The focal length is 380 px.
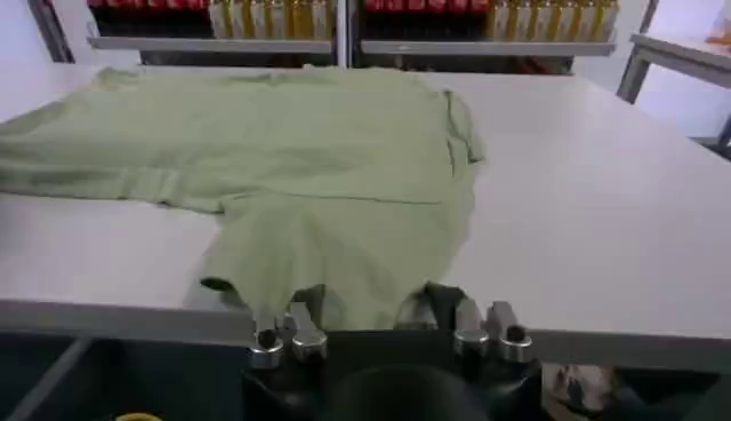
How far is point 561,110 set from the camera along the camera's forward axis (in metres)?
0.534

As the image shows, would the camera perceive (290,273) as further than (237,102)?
No

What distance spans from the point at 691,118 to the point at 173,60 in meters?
2.726

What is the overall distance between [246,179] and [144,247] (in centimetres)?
10.4

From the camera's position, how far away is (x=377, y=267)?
23.5 centimetres

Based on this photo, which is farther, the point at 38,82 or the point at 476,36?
the point at 476,36

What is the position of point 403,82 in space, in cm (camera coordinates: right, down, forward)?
(5.6, -22.4, 63.1)

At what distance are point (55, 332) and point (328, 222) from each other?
18.6 cm

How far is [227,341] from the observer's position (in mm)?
228

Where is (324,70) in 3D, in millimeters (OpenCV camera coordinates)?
(-82, -267, 687)

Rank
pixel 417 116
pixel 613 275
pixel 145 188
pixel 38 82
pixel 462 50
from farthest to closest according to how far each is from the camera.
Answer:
1. pixel 462 50
2. pixel 38 82
3. pixel 417 116
4. pixel 145 188
5. pixel 613 275

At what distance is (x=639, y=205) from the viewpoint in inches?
12.84

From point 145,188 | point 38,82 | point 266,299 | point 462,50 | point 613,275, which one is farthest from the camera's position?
point 462,50

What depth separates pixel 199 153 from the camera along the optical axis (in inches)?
15.01

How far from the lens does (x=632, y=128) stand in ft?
1.579

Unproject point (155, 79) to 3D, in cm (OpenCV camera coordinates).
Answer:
(-36.1, -23.2, 63.2)

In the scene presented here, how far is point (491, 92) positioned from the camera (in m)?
0.607

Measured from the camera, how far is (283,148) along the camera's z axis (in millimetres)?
392

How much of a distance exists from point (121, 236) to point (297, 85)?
41.2 cm

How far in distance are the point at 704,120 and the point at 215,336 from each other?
2.835m

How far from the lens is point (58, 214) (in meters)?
0.302

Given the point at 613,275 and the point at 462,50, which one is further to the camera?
the point at 462,50

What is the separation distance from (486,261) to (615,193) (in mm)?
170
